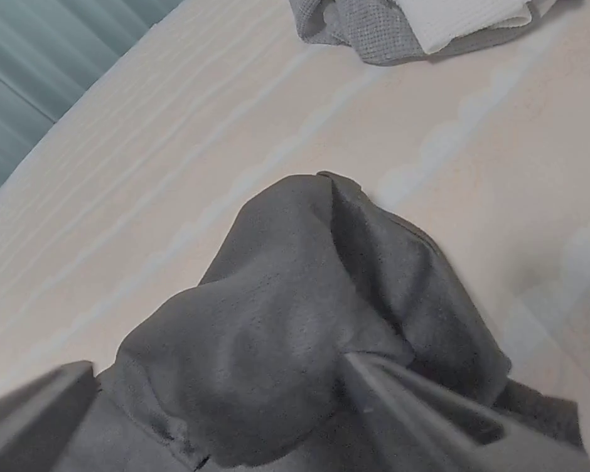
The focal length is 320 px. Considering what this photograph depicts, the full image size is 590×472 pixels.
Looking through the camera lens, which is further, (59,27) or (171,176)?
(59,27)

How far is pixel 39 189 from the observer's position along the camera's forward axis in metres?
0.50

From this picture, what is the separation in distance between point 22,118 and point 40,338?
4.496ft

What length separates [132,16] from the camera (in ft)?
3.18

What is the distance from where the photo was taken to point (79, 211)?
0.32m

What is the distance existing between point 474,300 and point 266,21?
35.2 cm

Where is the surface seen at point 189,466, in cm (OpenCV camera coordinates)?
(-3.9, 9.8, 11.8)

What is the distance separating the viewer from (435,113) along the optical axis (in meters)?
0.16

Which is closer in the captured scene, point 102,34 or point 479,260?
point 479,260

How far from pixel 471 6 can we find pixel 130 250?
0.27m

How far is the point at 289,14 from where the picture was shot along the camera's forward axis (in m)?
0.31

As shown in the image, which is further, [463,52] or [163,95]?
[163,95]

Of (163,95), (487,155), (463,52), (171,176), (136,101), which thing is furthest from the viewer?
(136,101)

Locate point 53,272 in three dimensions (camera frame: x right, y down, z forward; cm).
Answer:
(-24.4, 4.5, 27.5)

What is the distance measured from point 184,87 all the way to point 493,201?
13.64 inches

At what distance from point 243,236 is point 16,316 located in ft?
1.03

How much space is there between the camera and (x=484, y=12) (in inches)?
5.48

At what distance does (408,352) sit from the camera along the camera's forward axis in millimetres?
108

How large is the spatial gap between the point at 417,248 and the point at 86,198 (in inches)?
14.14

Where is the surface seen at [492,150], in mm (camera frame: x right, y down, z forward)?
(87, -34, 133)

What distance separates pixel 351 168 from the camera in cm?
16.6

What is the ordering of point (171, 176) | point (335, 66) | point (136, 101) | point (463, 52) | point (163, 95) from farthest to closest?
point (136, 101)
point (163, 95)
point (171, 176)
point (335, 66)
point (463, 52)

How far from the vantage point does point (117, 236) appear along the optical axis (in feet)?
0.81
